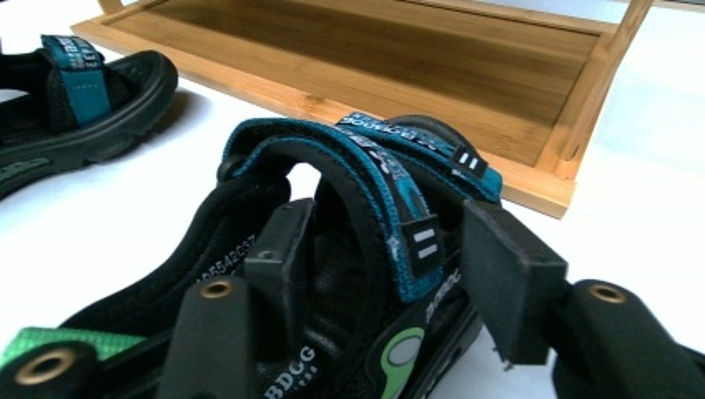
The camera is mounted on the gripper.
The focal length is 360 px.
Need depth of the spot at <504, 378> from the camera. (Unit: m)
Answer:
~0.129m.
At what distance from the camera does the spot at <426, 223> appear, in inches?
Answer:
~3.1in.
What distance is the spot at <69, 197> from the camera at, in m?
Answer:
~0.211m.
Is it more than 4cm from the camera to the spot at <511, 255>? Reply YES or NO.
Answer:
YES.
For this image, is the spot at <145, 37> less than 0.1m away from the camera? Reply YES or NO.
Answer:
NO.
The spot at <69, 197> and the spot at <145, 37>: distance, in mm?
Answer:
~206mm.
